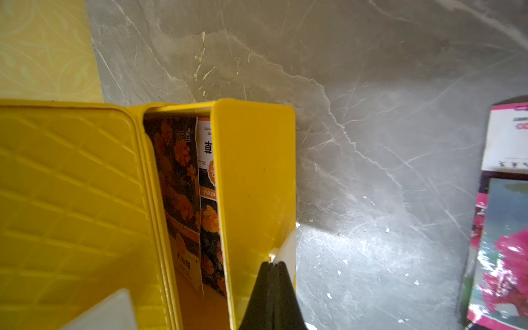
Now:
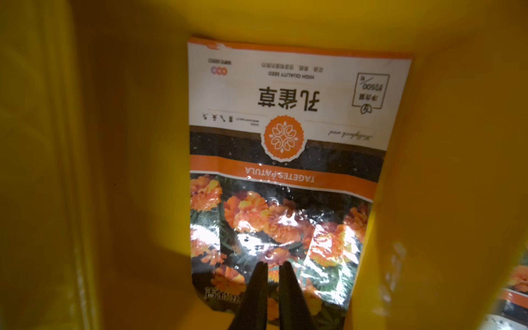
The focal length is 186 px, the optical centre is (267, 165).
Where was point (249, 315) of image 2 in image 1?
on the gripper
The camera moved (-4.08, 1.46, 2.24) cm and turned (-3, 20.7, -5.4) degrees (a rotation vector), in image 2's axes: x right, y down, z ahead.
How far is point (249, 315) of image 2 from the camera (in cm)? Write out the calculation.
Same point in image 1: it moves with the camera, so can't triangulate
Estimated depth ~ 6.5 cm
